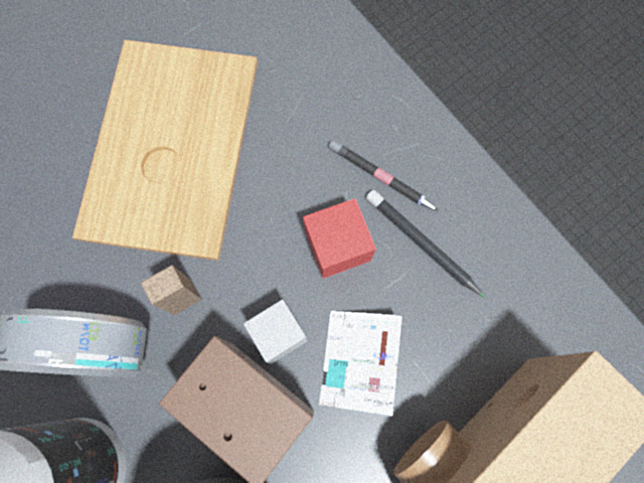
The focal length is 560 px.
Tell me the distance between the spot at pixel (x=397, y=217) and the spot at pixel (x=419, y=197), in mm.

23

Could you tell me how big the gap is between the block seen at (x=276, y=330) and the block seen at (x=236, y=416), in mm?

6

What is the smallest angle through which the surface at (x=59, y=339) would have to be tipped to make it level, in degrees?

14

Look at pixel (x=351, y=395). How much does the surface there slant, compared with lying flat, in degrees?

27

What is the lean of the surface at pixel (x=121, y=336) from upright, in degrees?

30

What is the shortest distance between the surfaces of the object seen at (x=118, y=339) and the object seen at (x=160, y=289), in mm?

15

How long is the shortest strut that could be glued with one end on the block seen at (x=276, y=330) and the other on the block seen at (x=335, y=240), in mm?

33

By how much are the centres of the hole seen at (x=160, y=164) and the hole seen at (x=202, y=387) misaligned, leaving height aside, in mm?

168

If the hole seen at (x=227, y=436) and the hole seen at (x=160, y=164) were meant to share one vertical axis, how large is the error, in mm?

199

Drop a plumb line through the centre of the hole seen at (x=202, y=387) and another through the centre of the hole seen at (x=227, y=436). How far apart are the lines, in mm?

31

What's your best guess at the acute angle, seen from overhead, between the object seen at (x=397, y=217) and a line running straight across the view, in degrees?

44

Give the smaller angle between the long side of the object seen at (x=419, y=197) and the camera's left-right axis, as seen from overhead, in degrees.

34

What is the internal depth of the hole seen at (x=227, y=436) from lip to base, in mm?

7

